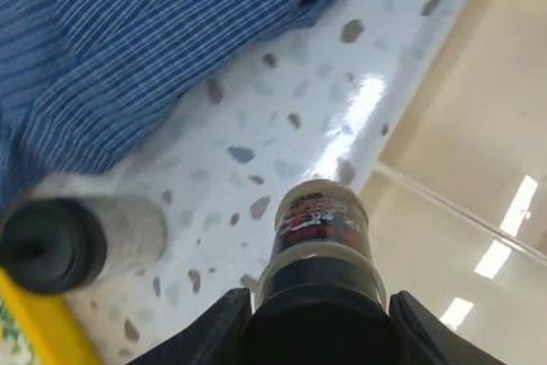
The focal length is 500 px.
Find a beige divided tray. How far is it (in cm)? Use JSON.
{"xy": [542, 193], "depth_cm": 35.7}
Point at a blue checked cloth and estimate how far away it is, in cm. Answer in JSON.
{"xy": [58, 43], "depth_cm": 31.1}
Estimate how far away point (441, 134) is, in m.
0.363
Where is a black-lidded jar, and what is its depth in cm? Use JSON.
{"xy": [320, 345], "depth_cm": 12.3}
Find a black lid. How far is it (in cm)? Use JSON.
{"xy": [51, 240], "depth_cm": 29.6}
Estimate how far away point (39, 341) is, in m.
0.361
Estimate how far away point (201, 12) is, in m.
0.312
